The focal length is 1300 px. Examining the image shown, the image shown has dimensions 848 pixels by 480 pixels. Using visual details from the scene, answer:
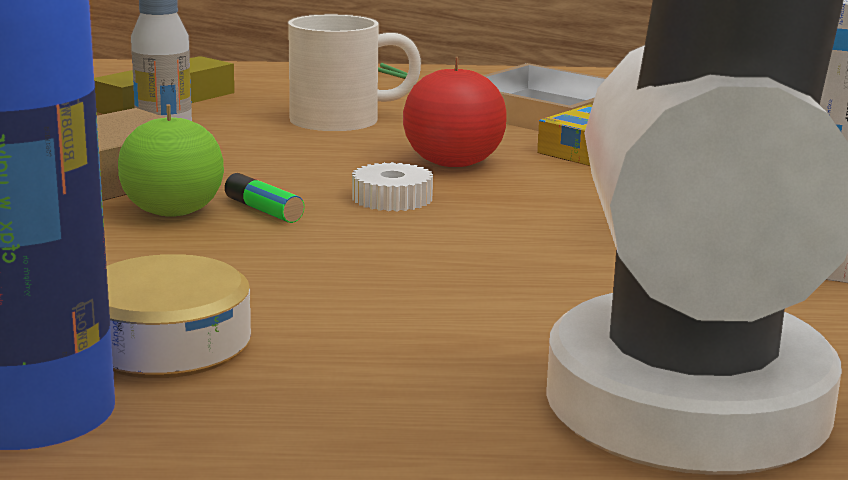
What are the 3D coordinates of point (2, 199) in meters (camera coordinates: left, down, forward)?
(0.169, -0.016, 0.521)

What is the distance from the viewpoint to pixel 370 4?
4.232m

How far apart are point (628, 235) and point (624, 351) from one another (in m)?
0.078

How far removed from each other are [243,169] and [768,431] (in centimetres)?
50.9

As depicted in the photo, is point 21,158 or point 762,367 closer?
point 21,158

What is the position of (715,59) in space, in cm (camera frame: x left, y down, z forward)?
(-11.7, -7.2, 52.1)

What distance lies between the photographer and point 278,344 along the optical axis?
66.8 cm

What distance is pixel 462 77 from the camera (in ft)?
3.087

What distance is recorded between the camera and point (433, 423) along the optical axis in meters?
0.591

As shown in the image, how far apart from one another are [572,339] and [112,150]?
1.326ft

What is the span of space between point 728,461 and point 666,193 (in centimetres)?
12.0

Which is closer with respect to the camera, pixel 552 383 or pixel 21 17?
pixel 21 17

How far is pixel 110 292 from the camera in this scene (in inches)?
25.07

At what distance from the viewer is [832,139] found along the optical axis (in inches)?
20.09

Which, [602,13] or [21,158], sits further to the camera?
[602,13]

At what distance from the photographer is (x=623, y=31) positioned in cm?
378.6

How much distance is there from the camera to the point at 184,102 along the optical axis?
1.041m
